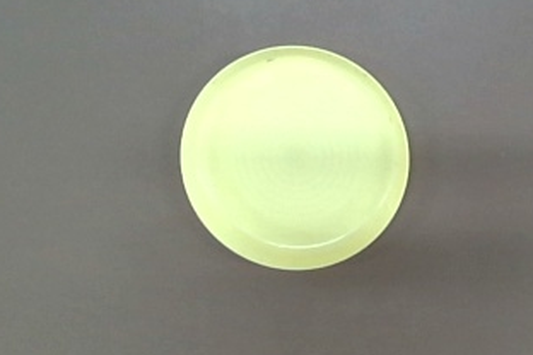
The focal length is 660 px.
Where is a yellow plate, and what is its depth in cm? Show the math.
Location: (294, 154)
Edge pixels: (181, 157), (407, 157)
Apparent span = 407 - 181 = 226 px
Physical span ~ 18.6 cm
Depth = focal length * physical span / apparent span = 660 * 18.6 / 226 = 54.3 cm
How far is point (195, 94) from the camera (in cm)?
54.7
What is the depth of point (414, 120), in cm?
54.9
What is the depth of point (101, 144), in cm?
55.4
